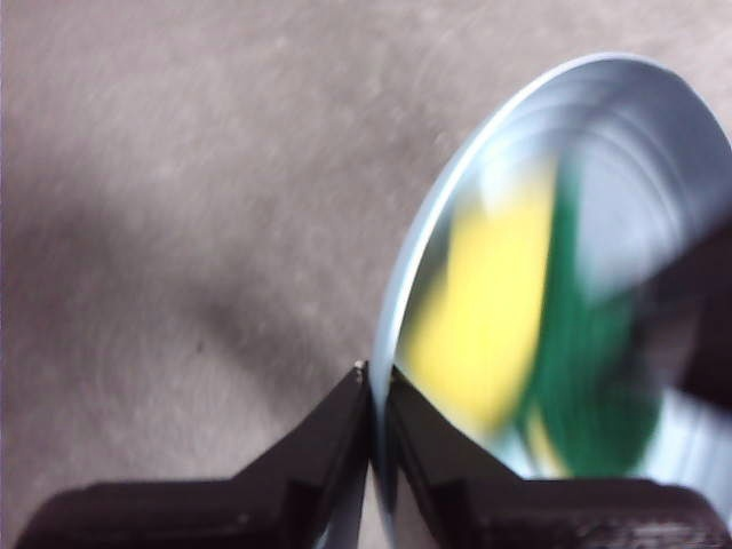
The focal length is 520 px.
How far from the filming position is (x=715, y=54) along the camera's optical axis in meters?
0.600

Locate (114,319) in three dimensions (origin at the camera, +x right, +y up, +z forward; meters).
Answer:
(-0.136, -0.023, 0.273)

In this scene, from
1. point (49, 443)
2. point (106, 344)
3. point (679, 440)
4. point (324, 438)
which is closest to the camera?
point (324, 438)

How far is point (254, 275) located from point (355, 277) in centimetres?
6.4

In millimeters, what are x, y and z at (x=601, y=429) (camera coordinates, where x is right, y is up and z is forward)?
(83, -56, 190)

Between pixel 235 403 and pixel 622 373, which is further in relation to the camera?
pixel 235 403

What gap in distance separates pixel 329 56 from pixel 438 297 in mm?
294

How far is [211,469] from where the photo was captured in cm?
26.5

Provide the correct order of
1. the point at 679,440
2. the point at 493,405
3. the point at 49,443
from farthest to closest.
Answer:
1. the point at 49,443
2. the point at 679,440
3. the point at 493,405

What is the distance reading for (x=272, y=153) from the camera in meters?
0.341

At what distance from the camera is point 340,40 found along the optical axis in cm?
39.7

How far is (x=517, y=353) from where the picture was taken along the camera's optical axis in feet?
0.581

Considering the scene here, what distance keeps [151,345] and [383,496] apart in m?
0.201

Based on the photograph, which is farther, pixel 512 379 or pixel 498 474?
pixel 512 379

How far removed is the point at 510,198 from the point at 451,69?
303 mm

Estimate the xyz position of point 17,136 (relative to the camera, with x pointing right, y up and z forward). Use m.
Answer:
(-0.196, 0.076, 0.286)

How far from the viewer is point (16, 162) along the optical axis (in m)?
0.281

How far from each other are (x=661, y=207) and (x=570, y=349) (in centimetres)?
6.7

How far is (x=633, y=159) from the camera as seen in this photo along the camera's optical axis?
0.618 ft

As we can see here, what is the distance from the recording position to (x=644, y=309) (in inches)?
8.03

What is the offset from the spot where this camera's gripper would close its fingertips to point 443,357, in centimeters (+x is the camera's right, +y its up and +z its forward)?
(2.0, 0.2, 2.2)

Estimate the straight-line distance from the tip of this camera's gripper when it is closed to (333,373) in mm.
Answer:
178

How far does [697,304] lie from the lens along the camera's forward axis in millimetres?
201

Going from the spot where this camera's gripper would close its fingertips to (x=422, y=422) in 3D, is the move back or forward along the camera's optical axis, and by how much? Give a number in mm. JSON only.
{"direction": "back", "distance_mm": 35}

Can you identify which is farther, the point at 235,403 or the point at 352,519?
the point at 235,403

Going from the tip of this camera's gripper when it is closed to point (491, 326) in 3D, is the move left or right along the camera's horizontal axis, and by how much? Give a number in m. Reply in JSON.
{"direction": "right", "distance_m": 0.038}

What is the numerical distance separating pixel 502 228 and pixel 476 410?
0.192 ft
